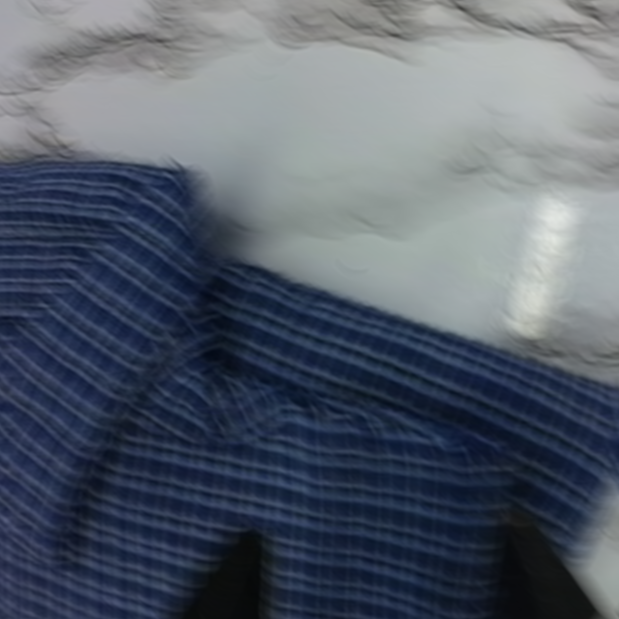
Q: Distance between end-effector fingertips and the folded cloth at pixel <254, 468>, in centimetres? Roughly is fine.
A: 5
